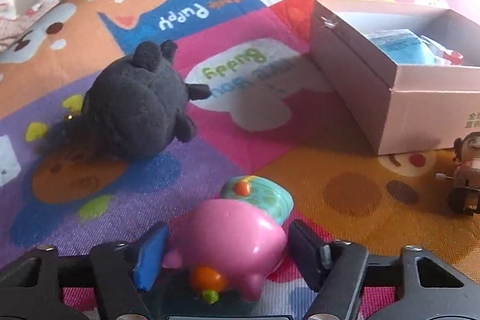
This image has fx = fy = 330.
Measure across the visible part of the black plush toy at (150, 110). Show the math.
Actual size ≈ 6.4 cm
Endpoints: (116, 61), (171, 141)
Apparent size = sqrt((171 - 116)^2 + (141 - 61)^2) = 97 px
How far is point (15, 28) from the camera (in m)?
0.74
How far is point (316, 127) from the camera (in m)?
0.24
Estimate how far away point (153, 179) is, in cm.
21.3
